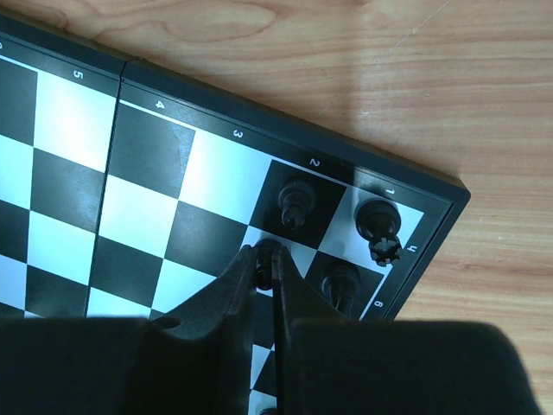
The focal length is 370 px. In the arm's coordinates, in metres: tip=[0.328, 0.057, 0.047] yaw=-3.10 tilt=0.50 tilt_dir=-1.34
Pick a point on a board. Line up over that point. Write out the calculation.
Board: pixel (110, 169)
Spot straight below the gripper: (270, 239)
Offset right in the image ≈ -0.067 m
Offset up in the image ≈ 0.030 m
Image right, in the arm's axes = (cos(yaw), sin(yaw)) = (cos(-3.10), sin(-3.10)) = (-0.999, -0.042)
Image up, in the arm's axes = (-sin(yaw), cos(yaw)) = (0.042, -0.999)
Move = offset right × image right + offset up × image up = -0.067 × (-0.999, -0.042) + 0.030 × (0.042, -0.999) = (0.068, -0.027) m
New position = tip + move = (0.328, 0.057) + (0.068, -0.027) = (0.396, 0.030) m
Distance to move = √(0.068² + (-0.027)²) = 0.073 m
Lined up before moving (within 0.02 m)? 0.073 ≥ 0.02, so no
